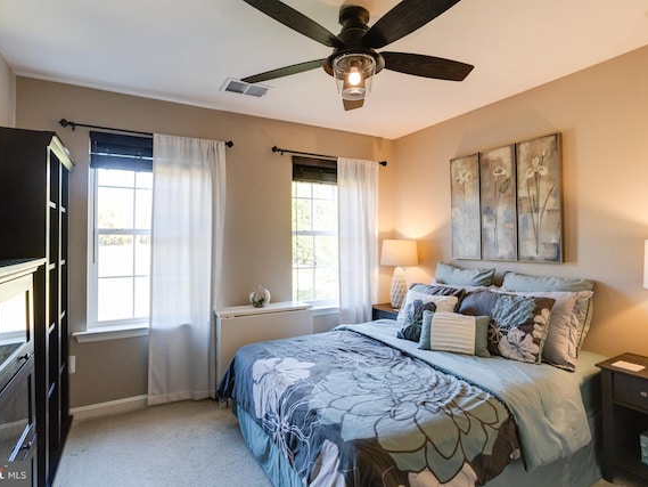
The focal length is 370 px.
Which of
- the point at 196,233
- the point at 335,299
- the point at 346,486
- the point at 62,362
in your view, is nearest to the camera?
the point at 346,486

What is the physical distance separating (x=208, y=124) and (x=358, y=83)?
76.1 inches

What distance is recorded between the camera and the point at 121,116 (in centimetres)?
298

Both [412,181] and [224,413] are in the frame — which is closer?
[224,413]

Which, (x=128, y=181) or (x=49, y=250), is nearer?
(x=49, y=250)

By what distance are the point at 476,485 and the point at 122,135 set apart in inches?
130

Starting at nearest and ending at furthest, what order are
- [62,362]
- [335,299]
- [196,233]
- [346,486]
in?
1. [346,486]
2. [62,362]
3. [196,233]
4. [335,299]

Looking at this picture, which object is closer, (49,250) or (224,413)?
(49,250)

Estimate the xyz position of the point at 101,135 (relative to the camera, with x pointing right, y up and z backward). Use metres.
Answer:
(-1.77, 0.86, -2.88)

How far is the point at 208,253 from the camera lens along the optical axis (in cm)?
322

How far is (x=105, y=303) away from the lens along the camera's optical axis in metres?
3.00

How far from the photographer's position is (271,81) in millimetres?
2791

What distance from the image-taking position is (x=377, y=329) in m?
3.00

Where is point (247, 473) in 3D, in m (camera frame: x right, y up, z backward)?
(-0.45, -1.37, -2.17)

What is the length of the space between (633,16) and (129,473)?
3.88m

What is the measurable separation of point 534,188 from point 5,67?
12.9ft

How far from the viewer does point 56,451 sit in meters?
2.32

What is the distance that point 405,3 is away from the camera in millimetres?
1434

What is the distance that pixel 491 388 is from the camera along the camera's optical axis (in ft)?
6.08

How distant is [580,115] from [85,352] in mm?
4158

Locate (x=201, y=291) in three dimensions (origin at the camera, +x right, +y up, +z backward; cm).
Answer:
(-108, -42, -317)

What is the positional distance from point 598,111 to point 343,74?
198cm

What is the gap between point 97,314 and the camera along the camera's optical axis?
9.73 ft
